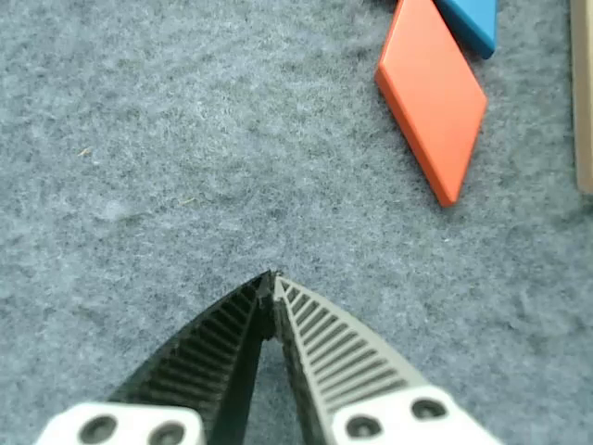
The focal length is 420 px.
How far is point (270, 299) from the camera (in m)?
0.119
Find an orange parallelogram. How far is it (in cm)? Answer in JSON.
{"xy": [432, 107], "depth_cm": 12.7}
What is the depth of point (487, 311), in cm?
12.8
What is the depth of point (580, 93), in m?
0.126
